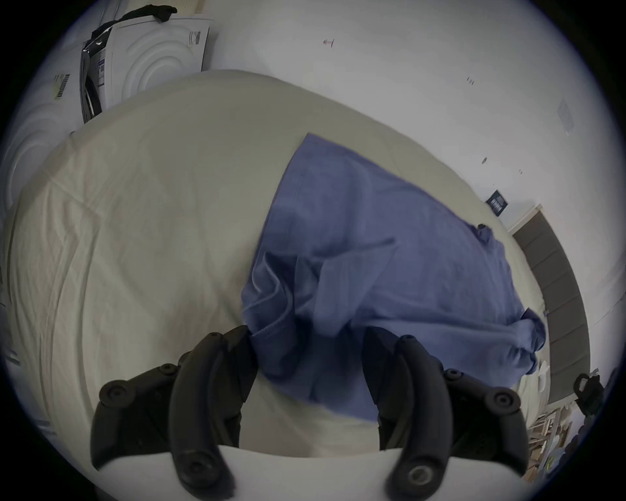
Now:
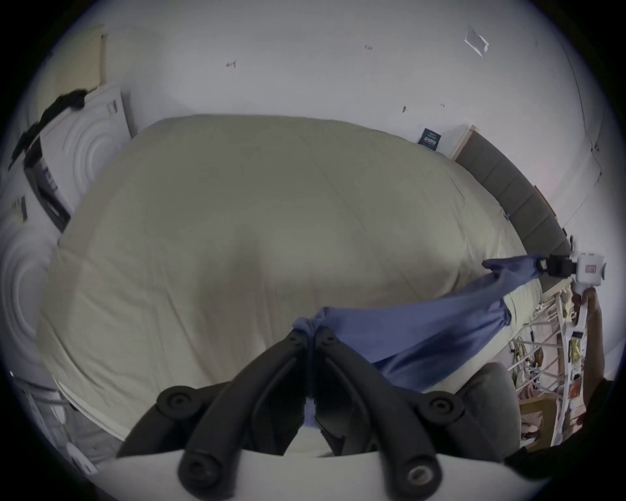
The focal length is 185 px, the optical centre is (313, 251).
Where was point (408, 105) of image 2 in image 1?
[488, 158]
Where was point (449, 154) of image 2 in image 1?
[509, 226]
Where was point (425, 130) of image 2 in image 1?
[496, 192]
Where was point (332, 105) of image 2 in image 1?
[415, 126]
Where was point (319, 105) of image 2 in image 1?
[402, 120]
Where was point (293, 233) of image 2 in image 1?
[342, 230]
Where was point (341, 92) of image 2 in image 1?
[429, 116]
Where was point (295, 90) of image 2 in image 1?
[383, 94]
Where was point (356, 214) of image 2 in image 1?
[435, 246]
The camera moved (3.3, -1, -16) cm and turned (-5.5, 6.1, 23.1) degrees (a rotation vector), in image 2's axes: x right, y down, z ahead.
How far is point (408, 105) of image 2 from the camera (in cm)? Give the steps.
Match in image 1: (488, 158)
Lens distortion: too large to triangulate
Depth ≈ 79.6 cm
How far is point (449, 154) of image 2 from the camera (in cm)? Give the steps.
Match in image 1: (509, 226)
Lens distortion: too large to triangulate
Depth ≈ 107.5 cm
